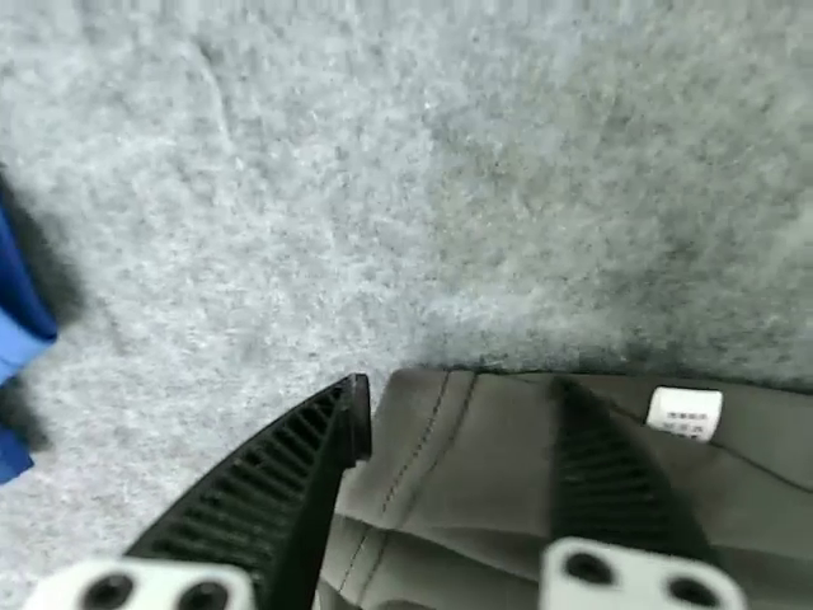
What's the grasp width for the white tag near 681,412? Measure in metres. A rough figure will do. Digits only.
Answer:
0.01
